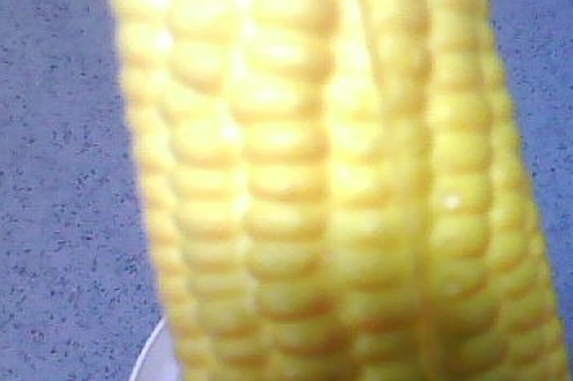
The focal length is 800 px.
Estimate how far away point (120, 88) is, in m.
0.496
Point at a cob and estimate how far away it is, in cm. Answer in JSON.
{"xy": [349, 250], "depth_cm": 7.8}
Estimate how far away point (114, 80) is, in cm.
49.8
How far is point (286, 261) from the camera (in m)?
0.078
